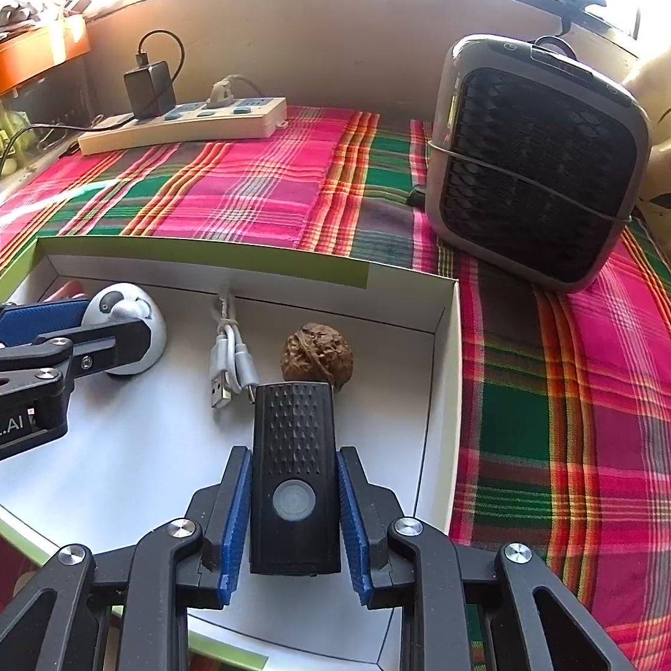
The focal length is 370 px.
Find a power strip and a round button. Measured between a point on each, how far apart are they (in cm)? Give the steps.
Power strip: at (251, 118), depth ≈ 29.1 cm
Round button: at (294, 500), depth ≈ 10.4 cm
Gap across the image ≈ 27.8 cm
Depth gap = 29.1 − 10.4 = 18.7 cm
Straight-line distance = √(gap across the image² + depth gap²) = √(27.8² + 18.7²) = 33.5 cm
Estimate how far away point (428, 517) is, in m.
0.103
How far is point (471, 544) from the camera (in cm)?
11.2
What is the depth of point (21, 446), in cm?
7.2
